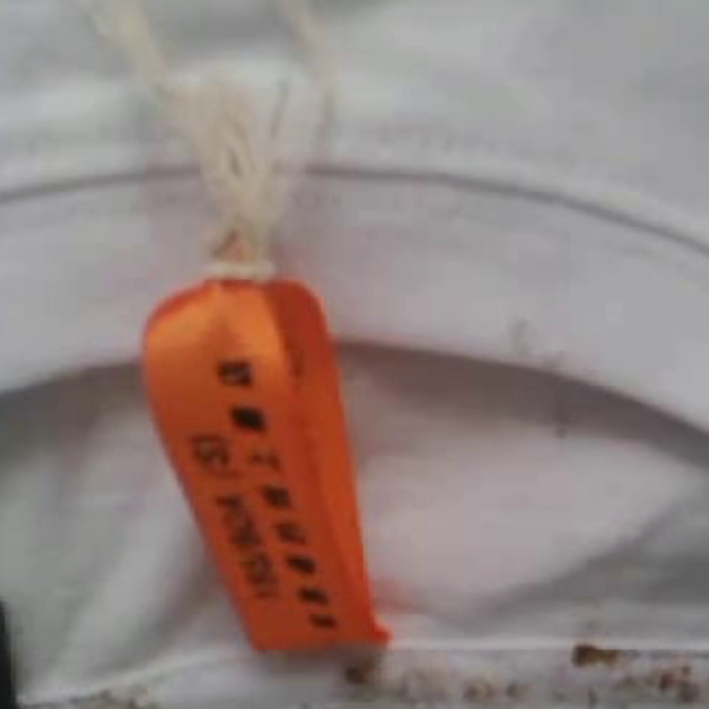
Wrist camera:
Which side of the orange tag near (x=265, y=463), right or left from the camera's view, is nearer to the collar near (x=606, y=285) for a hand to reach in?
right

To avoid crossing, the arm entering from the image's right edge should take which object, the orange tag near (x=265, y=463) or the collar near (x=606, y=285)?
the collar

